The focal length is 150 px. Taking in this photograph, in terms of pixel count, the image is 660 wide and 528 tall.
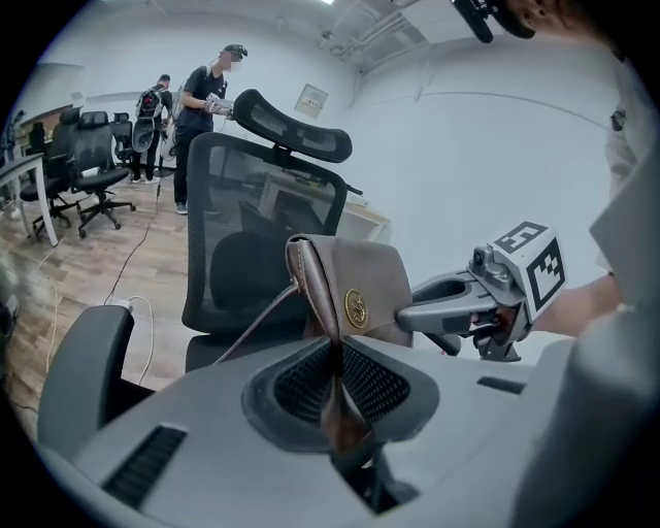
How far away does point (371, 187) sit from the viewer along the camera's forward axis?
60.14 inches

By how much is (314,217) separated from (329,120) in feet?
9.772

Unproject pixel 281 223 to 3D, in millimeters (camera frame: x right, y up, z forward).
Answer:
(-156, 116, 453)

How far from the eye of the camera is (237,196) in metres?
0.365

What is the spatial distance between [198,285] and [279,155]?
1.473ft

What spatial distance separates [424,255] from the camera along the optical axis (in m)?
1.009

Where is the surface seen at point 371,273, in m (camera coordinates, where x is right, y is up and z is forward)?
(0.036, -0.011, 0.139)

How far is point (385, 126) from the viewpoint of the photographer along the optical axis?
4.666 ft

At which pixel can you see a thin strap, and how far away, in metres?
[258, 320], 0.432 metres

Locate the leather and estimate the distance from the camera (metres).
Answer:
(356, 290), 0.126 metres

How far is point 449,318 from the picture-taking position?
12.2cm

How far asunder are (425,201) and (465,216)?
32.7 cm

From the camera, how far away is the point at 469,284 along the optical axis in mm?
141

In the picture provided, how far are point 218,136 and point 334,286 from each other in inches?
20.21

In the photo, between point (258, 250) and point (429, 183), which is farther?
point (429, 183)

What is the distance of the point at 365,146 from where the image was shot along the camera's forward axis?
5.489ft

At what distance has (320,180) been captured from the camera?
0.532 m

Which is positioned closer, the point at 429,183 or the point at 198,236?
the point at 198,236

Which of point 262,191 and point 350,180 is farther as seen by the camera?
point 350,180
